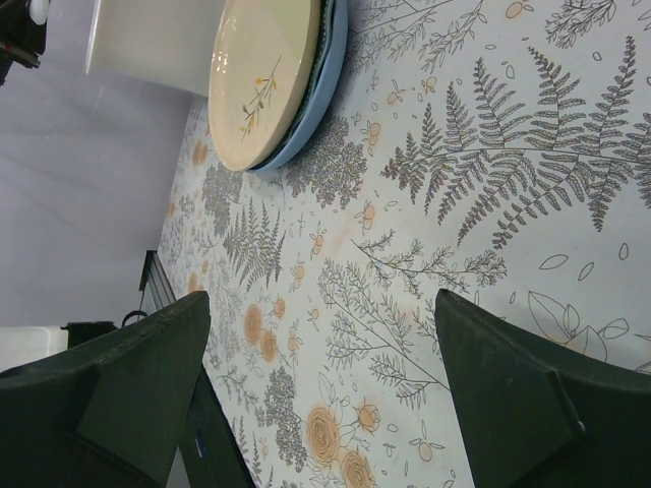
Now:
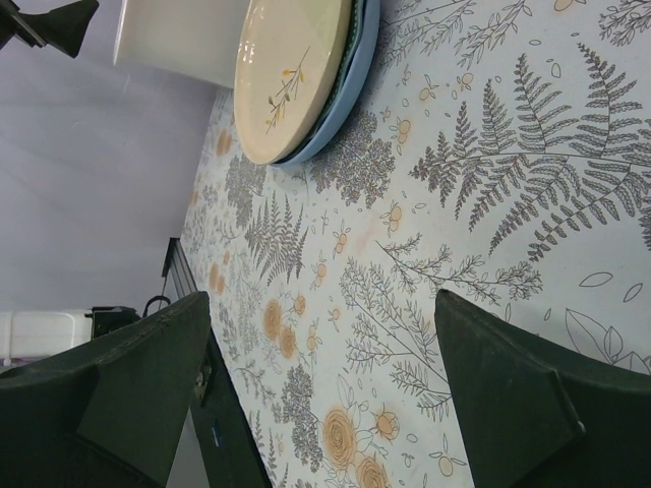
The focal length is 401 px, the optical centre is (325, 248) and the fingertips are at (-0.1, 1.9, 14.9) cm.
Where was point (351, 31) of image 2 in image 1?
[320, 39]
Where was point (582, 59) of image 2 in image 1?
[532, 61]
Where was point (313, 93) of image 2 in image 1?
[286, 99]
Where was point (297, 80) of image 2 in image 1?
[270, 88]
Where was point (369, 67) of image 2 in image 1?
[339, 74]
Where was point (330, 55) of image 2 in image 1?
[301, 63]
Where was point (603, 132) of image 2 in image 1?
[554, 126]
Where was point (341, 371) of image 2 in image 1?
[322, 369]
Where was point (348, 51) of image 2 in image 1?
[318, 59]
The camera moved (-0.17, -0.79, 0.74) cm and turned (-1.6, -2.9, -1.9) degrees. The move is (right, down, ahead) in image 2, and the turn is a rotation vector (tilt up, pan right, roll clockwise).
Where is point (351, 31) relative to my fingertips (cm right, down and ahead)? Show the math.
Same point in image 1: (320, 39)
Lens distortion: small
With the camera's turn undone = (320, 39) rotated by (1.6, 2.9, 1.9) degrees = (348, 25)
Parallax in y = 25 - 31 = -6 px, too small to triangulate
Estimated depth ≈ 27.9 cm
Right of the camera ≈ 1.8 cm
Down from the camera ≈ -15.3 cm
From the fingertips = (right, down, depth) - fingertips = (1.8, -15.3, 27.9) - (-0.1, 1.9, 14.9) = (1.9, -17.2, 13.0) cm
Between the fingers? no
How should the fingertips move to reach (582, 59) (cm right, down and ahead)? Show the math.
Same point in image 1: (532, 61)
Lens distortion: small
With the camera's turn undone = (532, 61) rotated by (1.6, 2.9, 1.9) degrees = (568, 49)
Parallax in x = 568 - 582 = -14 px
Pixels from centre = 568 - 325 = 243 px
Depth = (focal length · move right - pixels from centre · move ahead) / parallax = (401 · (-0.17) - 243 · 0.74) / (-14) = (-68.17 - 179.82) / (-14) = -247.99 / (-14) = 17.7 cm
Right of the camera ≈ 11.5 cm
Down from the camera ≈ -8.5 cm
From the fingertips = (right, down, depth) - fingertips = (11.5, -8.5, 17.7) - (-0.1, 1.9, 14.9) = (11.6, -10.4, 2.8) cm
Between the fingers? no
